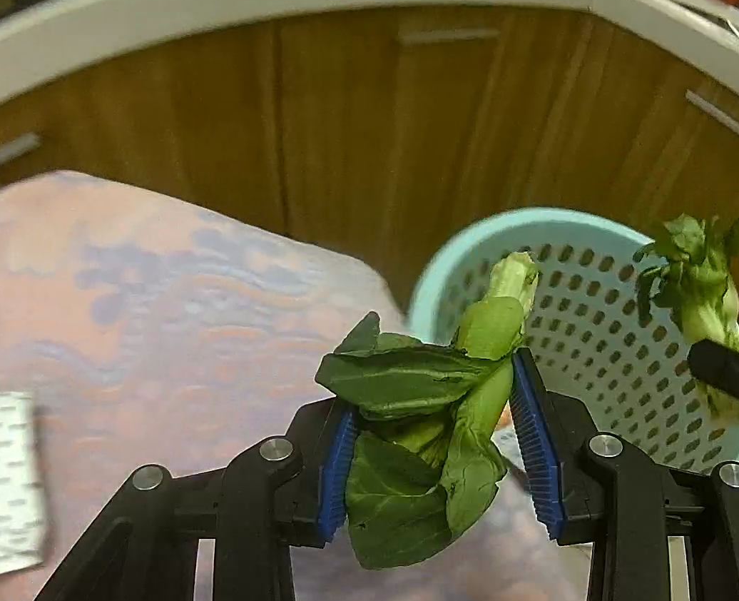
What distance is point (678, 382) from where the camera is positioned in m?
0.313

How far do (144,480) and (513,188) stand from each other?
2.459 feet

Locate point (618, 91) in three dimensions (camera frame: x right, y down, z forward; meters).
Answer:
(0.344, -0.292, 0.491)

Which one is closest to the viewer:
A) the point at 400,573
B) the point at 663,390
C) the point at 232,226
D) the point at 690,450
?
the point at 400,573

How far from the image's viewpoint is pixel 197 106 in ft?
1.110

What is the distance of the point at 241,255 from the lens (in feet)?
0.688

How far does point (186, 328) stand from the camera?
183mm

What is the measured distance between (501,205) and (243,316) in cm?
64.6

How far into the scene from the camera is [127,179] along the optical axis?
347 millimetres

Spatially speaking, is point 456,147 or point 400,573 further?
point 456,147

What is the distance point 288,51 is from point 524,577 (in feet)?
1.342

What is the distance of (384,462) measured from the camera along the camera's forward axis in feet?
0.311

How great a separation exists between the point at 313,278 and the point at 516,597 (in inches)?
6.40

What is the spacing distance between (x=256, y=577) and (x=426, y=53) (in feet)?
1.599

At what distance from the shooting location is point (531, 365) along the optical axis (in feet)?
0.341

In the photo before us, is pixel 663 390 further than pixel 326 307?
Yes

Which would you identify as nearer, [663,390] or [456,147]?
[663,390]

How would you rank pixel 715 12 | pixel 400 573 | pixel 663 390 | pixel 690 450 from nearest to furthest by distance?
pixel 400 573 → pixel 690 450 → pixel 663 390 → pixel 715 12

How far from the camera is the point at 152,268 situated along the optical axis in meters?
0.202

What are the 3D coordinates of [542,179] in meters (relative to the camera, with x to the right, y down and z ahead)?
(0.299, -0.210, 0.699)

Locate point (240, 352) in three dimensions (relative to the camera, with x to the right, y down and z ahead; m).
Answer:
(-0.055, 0.022, 0.180)

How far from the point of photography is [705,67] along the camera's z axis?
35.3 centimetres

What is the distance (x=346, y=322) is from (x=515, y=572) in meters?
0.124
